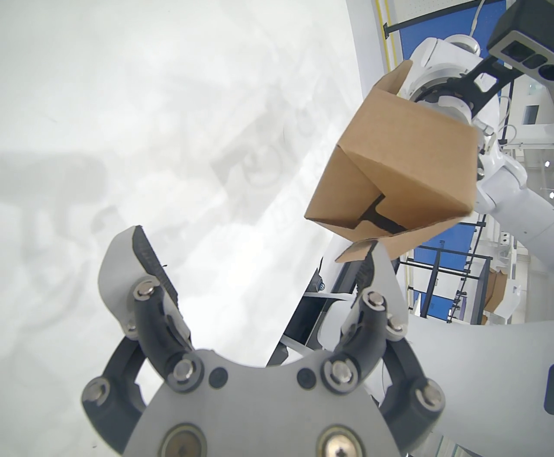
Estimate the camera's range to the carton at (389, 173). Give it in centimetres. 11.0
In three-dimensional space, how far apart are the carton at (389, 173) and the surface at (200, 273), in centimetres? 22.0
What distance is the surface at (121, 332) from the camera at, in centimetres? 19.3
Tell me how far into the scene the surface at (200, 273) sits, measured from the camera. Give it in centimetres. 25.3
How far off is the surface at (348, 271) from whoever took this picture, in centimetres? 212.3
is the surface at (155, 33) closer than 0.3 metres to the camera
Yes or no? Yes
